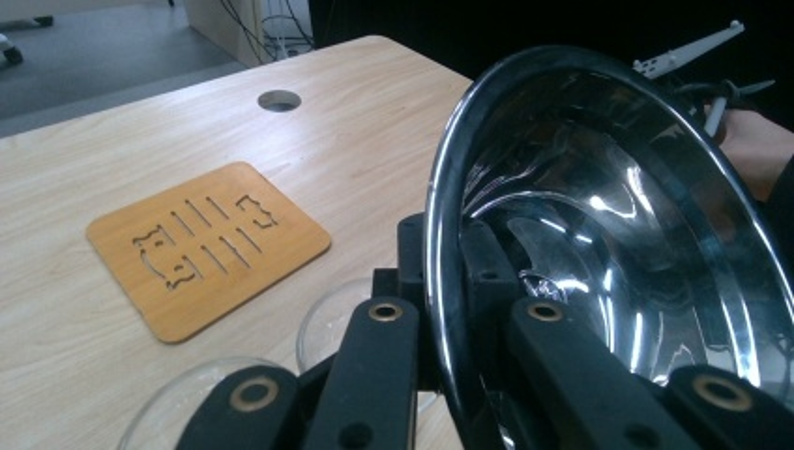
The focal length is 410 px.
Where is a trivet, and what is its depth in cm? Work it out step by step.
Location: (208, 246)
Edge pixels: (124, 290), (280, 191)
Span in pixels = √((280 - 124)² + (290 - 191)²) = 185 px
Actual span ≈ 14.2 cm
Depth = focal length × actual span / span in pixels = 410 × 14.2 / 185 = 31.5 cm
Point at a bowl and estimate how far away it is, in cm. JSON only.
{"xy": [609, 244], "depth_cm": 17.6}
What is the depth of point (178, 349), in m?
0.259
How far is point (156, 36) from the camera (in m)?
1.790
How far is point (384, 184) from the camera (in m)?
0.396
